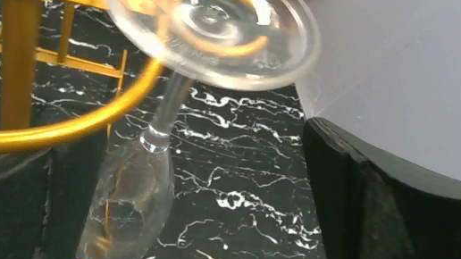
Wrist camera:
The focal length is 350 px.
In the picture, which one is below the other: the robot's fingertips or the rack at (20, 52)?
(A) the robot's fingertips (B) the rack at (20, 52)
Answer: (A)
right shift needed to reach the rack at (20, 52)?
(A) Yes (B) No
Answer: (B)
